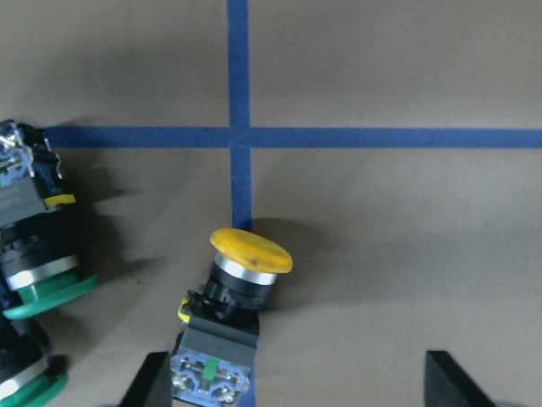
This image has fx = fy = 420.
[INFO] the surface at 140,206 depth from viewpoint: 0.202 m
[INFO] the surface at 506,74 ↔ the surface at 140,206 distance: 0.194 m
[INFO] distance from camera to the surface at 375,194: 0.211 m
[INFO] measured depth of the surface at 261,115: 0.203 m
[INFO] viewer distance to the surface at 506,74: 0.211 m
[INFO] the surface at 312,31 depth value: 0.201 m
